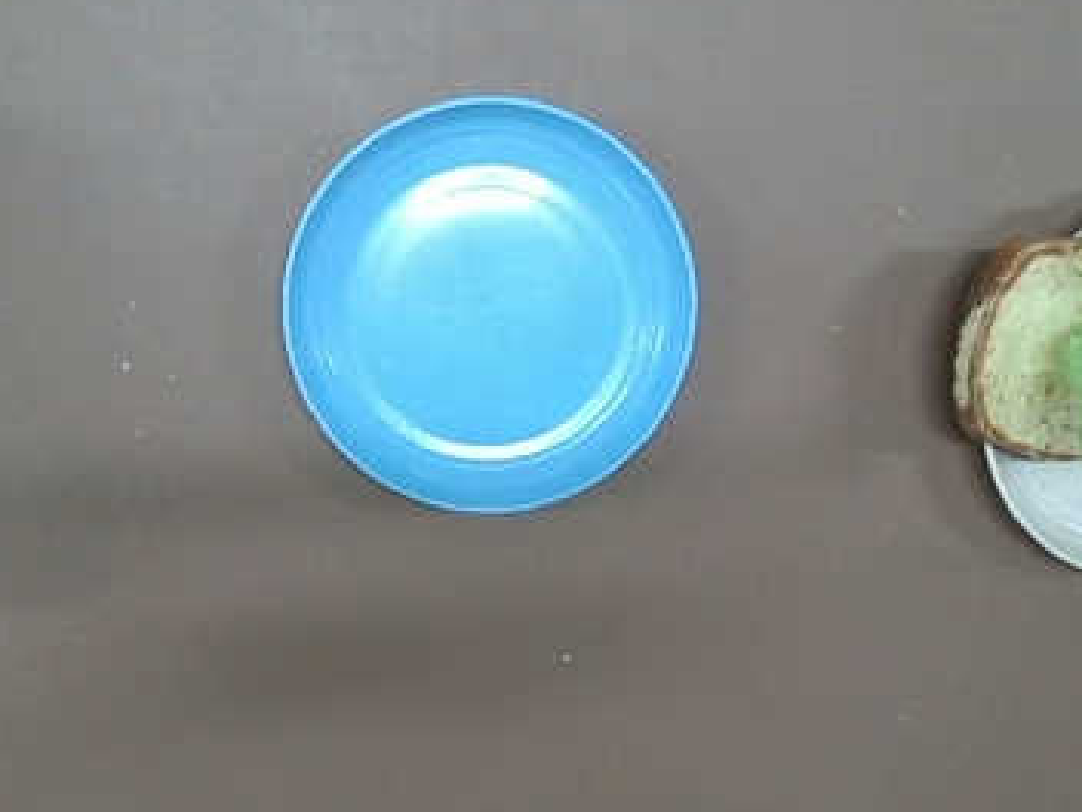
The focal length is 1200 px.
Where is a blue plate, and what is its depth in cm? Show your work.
Pixel: (493, 309)
Opposite edges: (284, 304), (696, 304)
Apparent span = 696 - 284 = 412 px
Physical span ≈ 19.9 cm
Distance = focal length × physical span / apparent span = 1200 × 19.9 / 412 = 58.0 cm
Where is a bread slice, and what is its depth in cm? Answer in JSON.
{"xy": [1018, 407], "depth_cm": 57.5}
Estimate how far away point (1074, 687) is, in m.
0.656
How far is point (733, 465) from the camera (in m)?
0.619
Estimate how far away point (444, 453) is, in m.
0.596
